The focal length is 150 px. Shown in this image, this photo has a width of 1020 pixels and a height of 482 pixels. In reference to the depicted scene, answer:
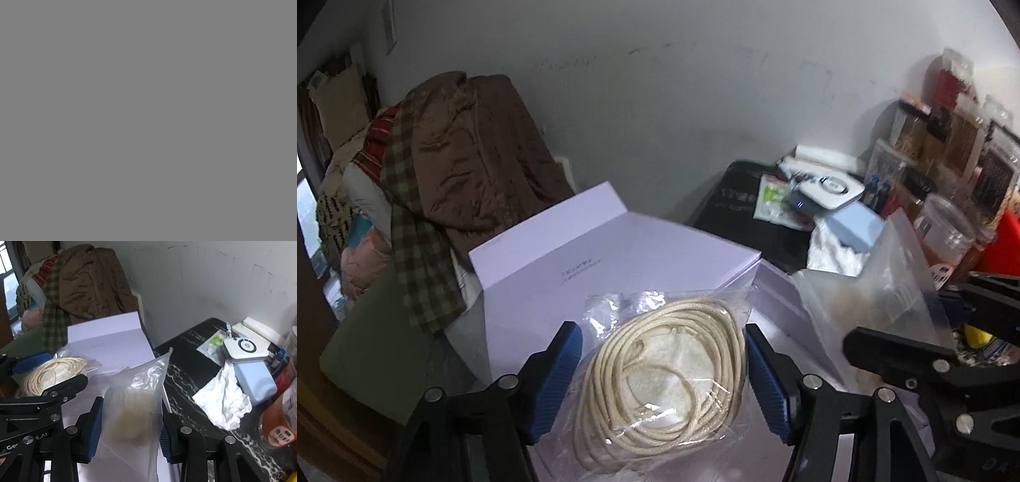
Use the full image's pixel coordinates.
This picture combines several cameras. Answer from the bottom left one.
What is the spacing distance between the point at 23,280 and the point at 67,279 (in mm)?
1491

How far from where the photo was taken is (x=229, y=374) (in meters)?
0.258

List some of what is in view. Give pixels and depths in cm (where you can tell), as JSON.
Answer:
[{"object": "frosted zip bag", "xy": [132, 404], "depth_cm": 10.8}, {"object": "clear jar", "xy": [292, 414]}]

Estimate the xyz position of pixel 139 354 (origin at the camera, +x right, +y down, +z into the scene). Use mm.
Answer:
(-15, -12, 262)

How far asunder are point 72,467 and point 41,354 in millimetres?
166

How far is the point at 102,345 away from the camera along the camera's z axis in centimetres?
33.3

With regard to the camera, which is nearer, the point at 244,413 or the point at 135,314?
the point at 244,413

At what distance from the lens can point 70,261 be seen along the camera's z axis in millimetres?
486

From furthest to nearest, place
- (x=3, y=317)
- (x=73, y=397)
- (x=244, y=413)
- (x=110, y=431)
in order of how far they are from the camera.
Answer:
(x=3, y=317) → (x=244, y=413) → (x=73, y=397) → (x=110, y=431)

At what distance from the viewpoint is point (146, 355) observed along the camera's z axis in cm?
25.7

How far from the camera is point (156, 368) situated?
12.0 centimetres

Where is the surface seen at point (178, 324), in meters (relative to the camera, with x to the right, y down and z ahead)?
(0.131, -0.158, 0.624)

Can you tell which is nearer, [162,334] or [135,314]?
[135,314]

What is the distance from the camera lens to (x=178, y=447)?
0.228 ft

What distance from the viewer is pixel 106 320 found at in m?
0.423

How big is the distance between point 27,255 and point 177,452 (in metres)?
3.218

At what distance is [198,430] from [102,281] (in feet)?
2.243

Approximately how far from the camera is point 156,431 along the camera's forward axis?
0.099 meters
